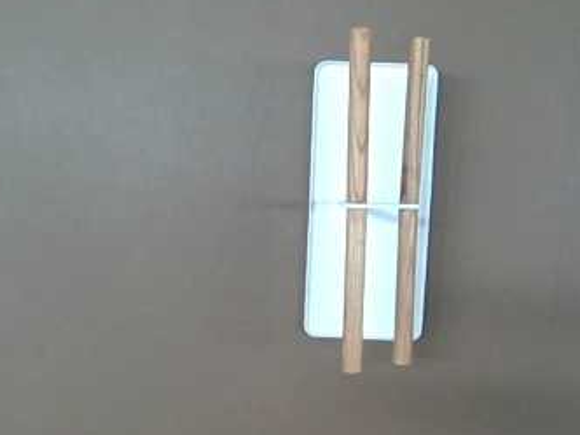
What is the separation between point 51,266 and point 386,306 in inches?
12.10

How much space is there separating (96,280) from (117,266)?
0.078 ft

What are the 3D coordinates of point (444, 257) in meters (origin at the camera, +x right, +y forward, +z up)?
(0.139, 0.604, -0.037)

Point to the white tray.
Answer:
[374,200]

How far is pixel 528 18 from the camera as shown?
595 mm

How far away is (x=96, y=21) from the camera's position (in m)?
0.619

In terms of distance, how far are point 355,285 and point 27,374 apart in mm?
344

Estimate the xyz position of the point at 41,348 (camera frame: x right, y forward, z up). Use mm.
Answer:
(-232, 628, -123)

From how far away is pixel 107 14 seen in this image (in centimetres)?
61.8

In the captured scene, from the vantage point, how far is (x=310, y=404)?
0.614m

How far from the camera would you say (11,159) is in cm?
62.6

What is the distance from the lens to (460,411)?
60.5 cm

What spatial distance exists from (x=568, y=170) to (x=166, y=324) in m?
0.386

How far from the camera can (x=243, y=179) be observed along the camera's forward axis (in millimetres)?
614

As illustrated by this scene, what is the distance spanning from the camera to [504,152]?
0.599 m
